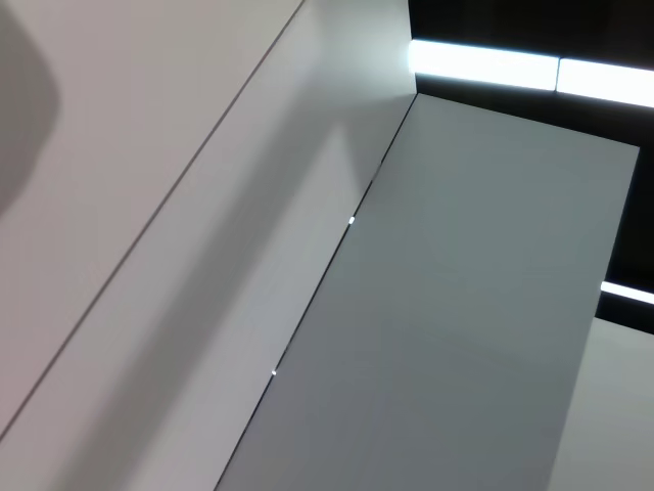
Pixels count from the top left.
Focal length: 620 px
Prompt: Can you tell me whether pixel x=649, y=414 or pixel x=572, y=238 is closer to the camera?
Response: pixel x=572, y=238

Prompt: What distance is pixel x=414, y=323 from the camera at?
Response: 95.7 centimetres

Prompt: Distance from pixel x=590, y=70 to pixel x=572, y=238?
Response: 212.4 centimetres

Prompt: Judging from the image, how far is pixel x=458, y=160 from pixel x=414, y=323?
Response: 32.7 centimetres

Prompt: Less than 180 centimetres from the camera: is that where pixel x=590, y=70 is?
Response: no

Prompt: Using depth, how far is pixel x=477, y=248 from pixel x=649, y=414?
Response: 218.1 centimetres

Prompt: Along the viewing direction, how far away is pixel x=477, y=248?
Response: 101.0 centimetres

